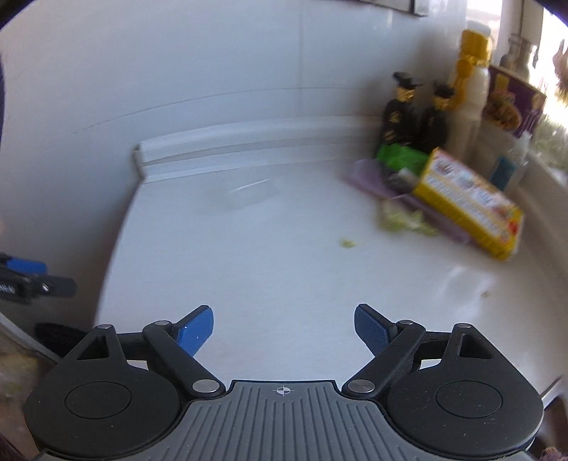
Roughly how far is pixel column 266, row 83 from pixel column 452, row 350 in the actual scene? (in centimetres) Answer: 34.8
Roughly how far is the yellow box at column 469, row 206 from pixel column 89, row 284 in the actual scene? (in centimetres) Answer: 75.5
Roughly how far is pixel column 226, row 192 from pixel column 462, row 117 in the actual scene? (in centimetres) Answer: 36.0
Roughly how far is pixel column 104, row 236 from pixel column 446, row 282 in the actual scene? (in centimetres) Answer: 56.0
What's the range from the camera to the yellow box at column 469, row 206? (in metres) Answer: 0.255
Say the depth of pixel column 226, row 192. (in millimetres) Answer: 351
